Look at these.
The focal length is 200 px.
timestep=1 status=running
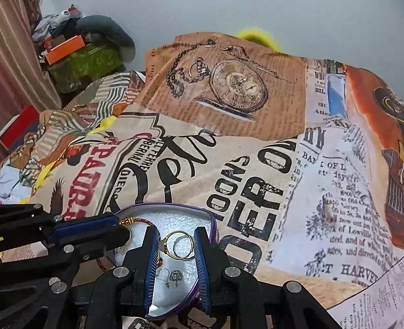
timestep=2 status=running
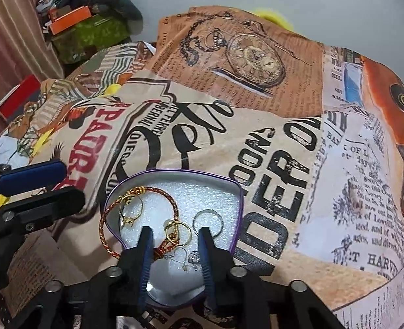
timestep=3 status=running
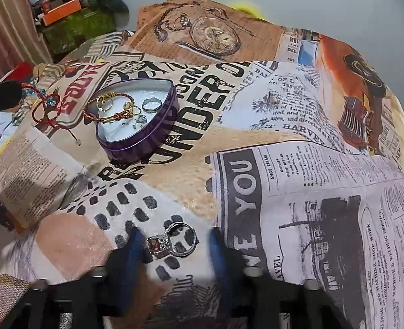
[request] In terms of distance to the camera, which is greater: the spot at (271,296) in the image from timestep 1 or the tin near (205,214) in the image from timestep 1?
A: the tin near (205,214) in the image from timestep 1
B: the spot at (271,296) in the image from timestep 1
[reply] A: the tin near (205,214) in the image from timestep 1
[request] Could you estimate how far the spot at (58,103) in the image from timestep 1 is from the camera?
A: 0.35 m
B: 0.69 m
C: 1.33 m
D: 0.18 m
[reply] C: 1.33 m
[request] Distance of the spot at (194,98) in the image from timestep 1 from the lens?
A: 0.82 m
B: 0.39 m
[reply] B: 0.39 m
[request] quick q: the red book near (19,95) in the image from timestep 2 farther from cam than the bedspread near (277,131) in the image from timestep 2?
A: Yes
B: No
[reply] A: Yes
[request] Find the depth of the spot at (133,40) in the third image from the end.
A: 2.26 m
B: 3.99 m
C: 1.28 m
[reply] C: 1.28 m
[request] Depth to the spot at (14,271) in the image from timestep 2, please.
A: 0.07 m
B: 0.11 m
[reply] B: 0.11 m
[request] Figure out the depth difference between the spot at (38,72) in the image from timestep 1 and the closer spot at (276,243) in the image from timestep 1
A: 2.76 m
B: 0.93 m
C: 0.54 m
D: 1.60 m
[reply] B: 0.93 m
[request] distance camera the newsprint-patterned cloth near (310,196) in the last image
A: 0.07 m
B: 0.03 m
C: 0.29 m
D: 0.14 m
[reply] D: 0.14 m
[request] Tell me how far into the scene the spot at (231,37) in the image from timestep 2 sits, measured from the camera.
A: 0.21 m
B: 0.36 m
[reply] B: 0.36 m
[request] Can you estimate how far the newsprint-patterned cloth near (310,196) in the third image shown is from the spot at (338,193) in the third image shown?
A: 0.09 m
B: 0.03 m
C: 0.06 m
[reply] B: 0.03 m
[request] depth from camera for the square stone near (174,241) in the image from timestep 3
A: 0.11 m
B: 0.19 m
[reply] A: 0.11 m
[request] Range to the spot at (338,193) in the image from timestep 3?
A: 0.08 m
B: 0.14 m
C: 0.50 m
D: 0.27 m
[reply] B: 0.14 m
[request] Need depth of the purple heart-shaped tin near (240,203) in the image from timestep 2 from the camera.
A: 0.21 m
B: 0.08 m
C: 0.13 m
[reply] C: 0.13 m
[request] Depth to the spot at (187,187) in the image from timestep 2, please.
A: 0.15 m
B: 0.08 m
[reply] A: 0.15 m
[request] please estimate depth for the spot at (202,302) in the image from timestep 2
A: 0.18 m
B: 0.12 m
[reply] B: 0.12 m
